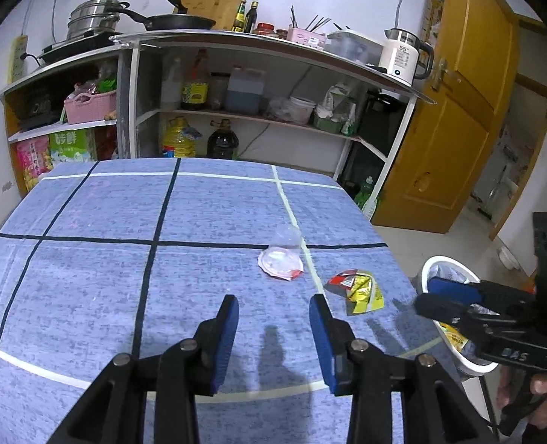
what is distance of the blue checked tablecloth at (x=107, y=283) to the camera
A) 16.5 cm
B) 24.8 cm
A)
Does the camera see point (x=211, y=265) from a shorter distance than point (x=345, y=397)?
A) Yes
B) No
B)
What is the direct line distance between the blue checked tablecloth at (x=107, y=283) and point (x=345, y=397)?
A) 22.6 cm
B) 39.9 cm
A)
